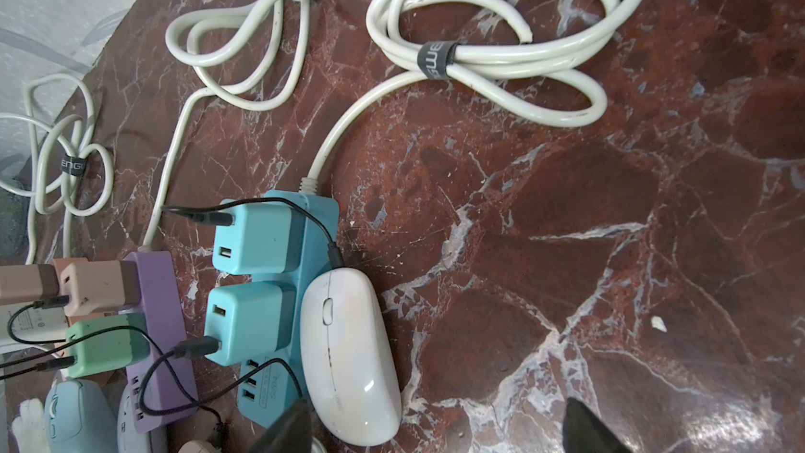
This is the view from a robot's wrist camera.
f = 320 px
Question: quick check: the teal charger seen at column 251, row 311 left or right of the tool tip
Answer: left

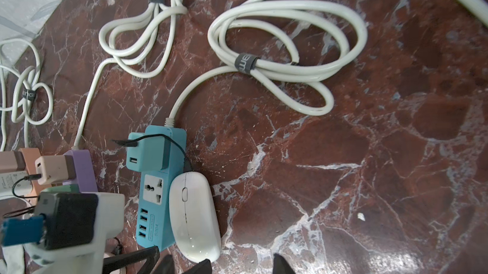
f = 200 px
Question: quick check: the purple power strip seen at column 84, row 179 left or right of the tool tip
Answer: left

